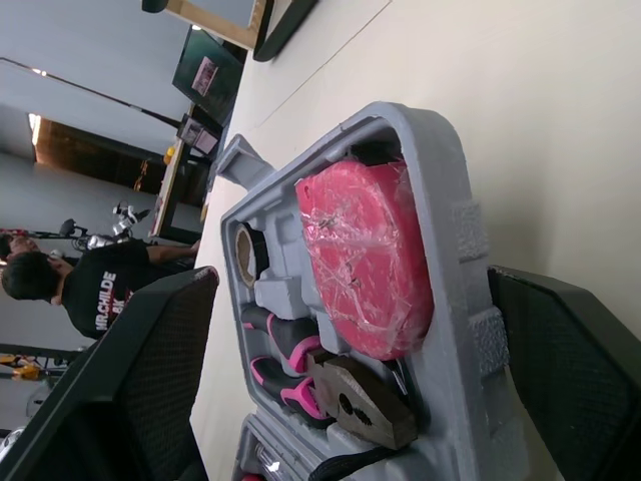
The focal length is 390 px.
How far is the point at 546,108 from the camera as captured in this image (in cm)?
11.9

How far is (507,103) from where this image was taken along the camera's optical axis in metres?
0.134

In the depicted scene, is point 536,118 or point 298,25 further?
point 298,25

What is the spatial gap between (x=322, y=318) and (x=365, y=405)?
0.045 metres

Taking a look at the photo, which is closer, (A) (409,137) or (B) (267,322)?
(A) (409,137)

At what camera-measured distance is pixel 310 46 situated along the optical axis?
1.193 feet

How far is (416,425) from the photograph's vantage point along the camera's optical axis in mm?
114

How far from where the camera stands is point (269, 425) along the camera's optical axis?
20.8cm

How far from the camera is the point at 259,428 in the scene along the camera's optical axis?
218 millimetres

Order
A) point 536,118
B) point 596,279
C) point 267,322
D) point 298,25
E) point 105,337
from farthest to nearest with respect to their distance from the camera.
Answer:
point 298,25, point 267,322, point 536,118, point 596,279, point 105,337

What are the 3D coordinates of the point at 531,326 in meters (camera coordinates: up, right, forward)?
(-0.017, 0.043, 0.079)

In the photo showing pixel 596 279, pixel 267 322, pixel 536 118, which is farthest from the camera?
pixel 267 322

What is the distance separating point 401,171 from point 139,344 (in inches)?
2.67

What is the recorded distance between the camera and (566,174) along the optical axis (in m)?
0.106

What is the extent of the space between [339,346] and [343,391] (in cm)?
1.7

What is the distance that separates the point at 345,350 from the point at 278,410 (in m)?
0.073

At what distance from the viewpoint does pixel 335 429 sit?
0.147 metres

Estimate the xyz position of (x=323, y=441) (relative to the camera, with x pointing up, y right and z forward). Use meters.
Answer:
(-0.085, 0.001, 0.165)

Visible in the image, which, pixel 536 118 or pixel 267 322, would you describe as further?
pixel 267 322

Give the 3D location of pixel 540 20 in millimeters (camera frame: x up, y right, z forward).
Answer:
(76, 75, 132)

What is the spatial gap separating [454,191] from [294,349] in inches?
4.51

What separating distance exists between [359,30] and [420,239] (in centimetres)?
23.6

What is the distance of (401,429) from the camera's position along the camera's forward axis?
4.38 inches
